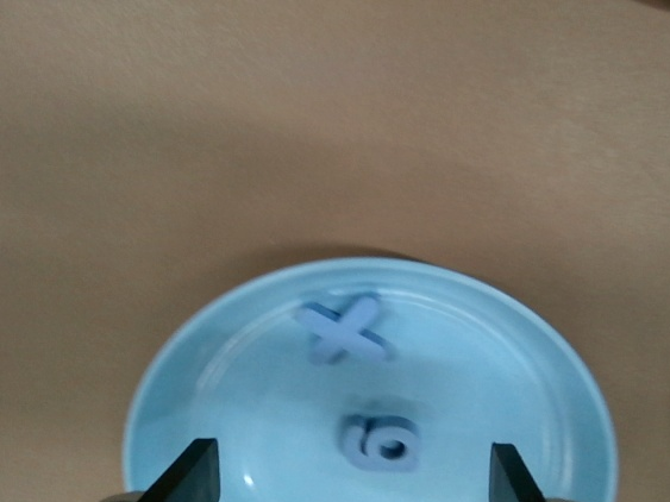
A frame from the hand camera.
What would it take, sideways and vertically, for the arm to point at the blue plate at pixel column 450, row 357? -> right: 0.037 m and up: 0.032 m
How far forward along the approach axis does the blue plate at pixel column 450, row 357 sit relative to the gripper's fingertips? -> 0.029 m
